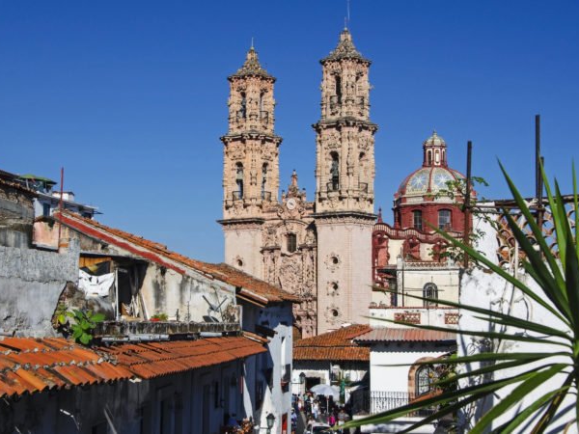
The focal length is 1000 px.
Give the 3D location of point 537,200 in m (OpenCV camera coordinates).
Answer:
(3.30, -0.22, 13.27)

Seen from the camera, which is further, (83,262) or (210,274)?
(210,274)

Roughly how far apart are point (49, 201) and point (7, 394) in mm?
48935

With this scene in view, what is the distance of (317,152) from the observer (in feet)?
224

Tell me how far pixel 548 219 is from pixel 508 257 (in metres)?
1.07

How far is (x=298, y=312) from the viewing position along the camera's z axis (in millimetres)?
69082

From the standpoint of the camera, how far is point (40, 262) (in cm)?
1279

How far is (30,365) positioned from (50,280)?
2559 mm

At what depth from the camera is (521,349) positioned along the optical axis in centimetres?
1191

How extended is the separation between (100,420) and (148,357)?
1188 mm

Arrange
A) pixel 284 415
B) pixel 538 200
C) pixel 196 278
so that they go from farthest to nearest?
pixel 284 415
pixel 196 278
pixel 538 200

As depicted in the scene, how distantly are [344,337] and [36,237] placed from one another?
4378cm

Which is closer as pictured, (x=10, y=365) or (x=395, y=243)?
(x=10, y=365)

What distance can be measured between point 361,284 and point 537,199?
4955 centimetres

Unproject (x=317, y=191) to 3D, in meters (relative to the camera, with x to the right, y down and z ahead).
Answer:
(1.93, -1.74, 67.67)

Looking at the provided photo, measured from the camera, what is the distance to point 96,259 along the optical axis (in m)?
18.2

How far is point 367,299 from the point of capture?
215 feet

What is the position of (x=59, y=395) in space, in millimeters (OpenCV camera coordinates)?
(-2845, 2213, 12267)

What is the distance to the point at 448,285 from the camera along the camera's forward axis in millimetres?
57627

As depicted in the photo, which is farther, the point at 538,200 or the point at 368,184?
the point at 368,184

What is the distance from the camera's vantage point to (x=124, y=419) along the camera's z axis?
15.1 metres

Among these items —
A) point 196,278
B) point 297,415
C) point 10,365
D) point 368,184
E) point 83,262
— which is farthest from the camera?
point 368,184

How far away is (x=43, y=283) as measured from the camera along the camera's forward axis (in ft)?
42.1
